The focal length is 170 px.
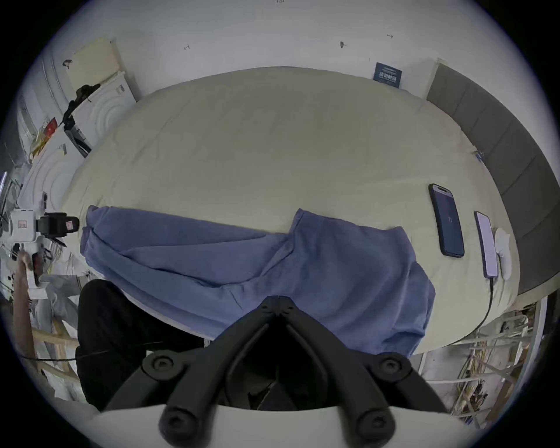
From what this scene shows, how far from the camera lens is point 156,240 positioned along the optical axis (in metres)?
0.225

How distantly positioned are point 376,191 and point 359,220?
0.069 m

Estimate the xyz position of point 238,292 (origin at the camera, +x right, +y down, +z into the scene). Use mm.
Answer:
(-51, 83, 188)

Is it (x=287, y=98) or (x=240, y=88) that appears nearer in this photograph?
(x=287, y=98)

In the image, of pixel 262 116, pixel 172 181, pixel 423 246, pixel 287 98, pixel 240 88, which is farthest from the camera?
pixel 240 88

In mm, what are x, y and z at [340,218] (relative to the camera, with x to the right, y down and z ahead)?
(87, -9, 227)

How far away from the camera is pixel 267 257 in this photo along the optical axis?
206 millimetres

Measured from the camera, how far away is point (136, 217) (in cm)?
24.4

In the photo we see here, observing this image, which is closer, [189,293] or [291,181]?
[189,293]

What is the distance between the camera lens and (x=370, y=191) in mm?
242

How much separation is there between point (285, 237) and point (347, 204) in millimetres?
107

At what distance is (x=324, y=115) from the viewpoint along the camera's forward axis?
34.1 centimetres

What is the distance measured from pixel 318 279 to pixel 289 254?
47 mm

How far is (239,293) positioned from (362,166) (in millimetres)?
286

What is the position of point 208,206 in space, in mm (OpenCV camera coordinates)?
(-113, -28, 246)

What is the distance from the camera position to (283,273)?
0.632ft

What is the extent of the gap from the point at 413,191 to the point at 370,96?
17.54 inches

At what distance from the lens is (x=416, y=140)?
0.301m

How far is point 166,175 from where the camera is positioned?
28.3 cm

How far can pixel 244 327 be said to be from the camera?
2.55 inches

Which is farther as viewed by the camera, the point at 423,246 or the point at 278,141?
the point at 278,141

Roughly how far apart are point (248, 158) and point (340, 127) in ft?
0.723

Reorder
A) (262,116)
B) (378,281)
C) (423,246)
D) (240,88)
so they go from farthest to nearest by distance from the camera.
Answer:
(240,88) → (262,116) → (423,246) → (378,281)
